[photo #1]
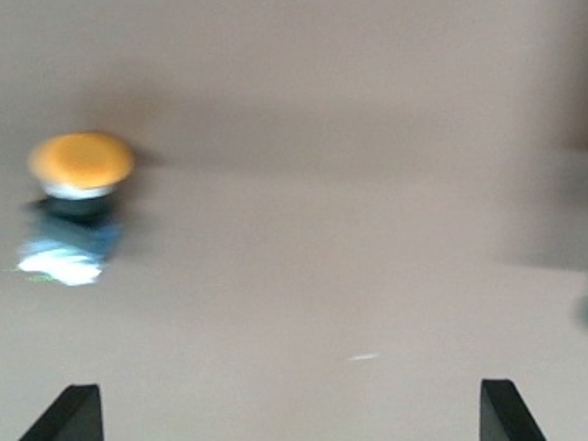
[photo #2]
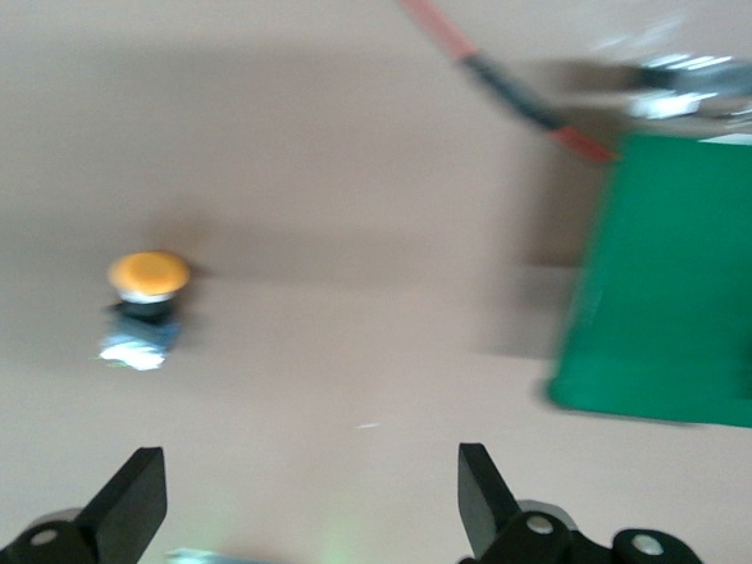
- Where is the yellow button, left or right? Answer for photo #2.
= left
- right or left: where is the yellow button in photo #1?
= left
